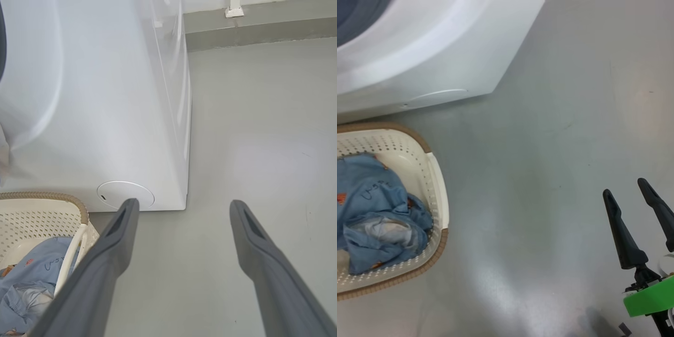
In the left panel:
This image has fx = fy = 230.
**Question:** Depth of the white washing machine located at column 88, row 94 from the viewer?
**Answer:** 0.258 meters

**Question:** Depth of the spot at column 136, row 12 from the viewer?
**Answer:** 0.192 meters

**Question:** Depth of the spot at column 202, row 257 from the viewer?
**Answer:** 0.403 meters

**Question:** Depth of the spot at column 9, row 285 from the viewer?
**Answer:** 0.378 meters

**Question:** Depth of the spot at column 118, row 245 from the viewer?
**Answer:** 0.075 meters

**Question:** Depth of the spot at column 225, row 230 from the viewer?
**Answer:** 0.425 meters

